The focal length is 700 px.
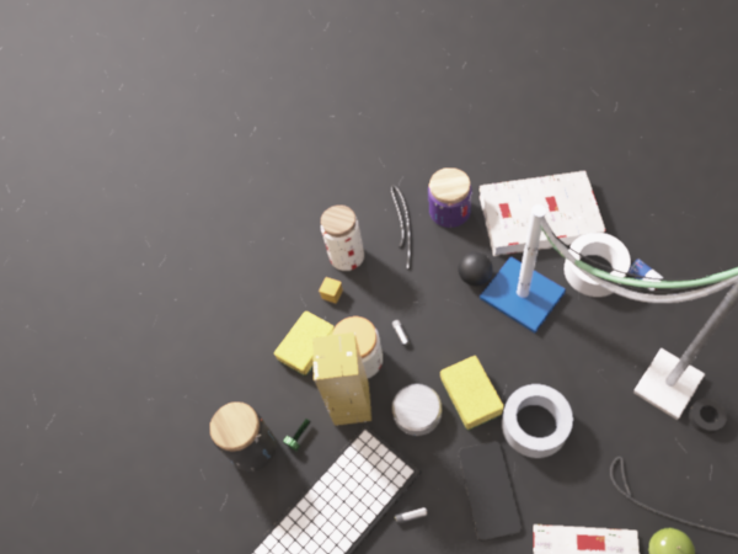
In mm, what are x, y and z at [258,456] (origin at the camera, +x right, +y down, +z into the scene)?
(-181, 296, 1176)

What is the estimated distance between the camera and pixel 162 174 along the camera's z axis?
1.581m

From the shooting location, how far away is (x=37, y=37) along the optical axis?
1.844 m

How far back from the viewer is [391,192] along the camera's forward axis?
1491 mm

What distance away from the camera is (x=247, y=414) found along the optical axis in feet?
3.746

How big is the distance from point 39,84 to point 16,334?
2.230ft

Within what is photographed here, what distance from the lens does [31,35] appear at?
6.071 feet

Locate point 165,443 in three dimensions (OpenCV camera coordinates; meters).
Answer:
(-0.359, 0.295, 1.270)

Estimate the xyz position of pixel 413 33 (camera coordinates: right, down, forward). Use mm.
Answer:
(112, -597, 1733)

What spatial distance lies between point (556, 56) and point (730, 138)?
0.439 meters

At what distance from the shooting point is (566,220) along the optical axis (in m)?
1.381

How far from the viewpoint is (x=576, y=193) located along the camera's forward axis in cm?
141.2

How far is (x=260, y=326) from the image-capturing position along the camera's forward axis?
1.368 metres

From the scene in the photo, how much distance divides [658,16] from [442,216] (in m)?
0.815

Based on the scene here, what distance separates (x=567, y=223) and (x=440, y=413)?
1.520 ft

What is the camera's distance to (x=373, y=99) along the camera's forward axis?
163.7 centimetres

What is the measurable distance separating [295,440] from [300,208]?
505 mm

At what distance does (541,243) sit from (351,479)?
584 millimetres
